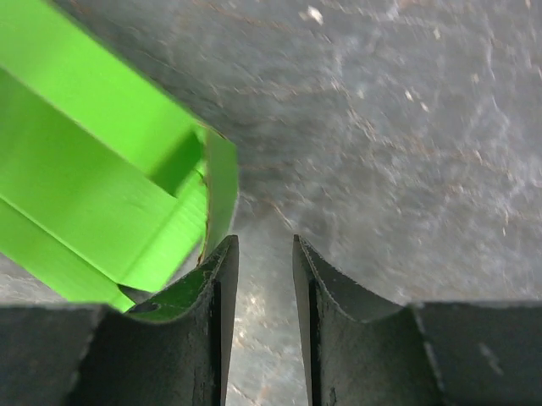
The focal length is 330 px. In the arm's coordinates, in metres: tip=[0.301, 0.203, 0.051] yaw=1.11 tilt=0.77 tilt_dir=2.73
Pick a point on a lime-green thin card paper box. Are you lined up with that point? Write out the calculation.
Lime-green thin card paper box: at (117, 181)
Where the gripper would land if lowered vertically: (267, 228)
Offset right in the picture ≈ -0.084 m
Offset up in the picture ≈ 0.026 m
Picture right, in the arm's axes = (cos(yaw), sin(yaw)) = (cos(1.11), sin(1.11)) = (0.445, 0.896)
Picture up, in the arm's axes = (-sin(yaw), cos(yaw)) = (-0.896, 0.445)
Move = offset right × picture right + offset up × picture up = -0.084 × (0.445, 0.896) + 0.026 × (-0.896, 0.445) = (-0.061, -0.064) m
Goal = tip + move = (0.301, 0.203) + (-0.061, -0.064) = (0.240, 0.139) m
Distance to move = √((-0.061)² + (-0.064)²) = 0.088 m
Lined up (within 0.02 m)? 0.088 ≥ 0.02, so no
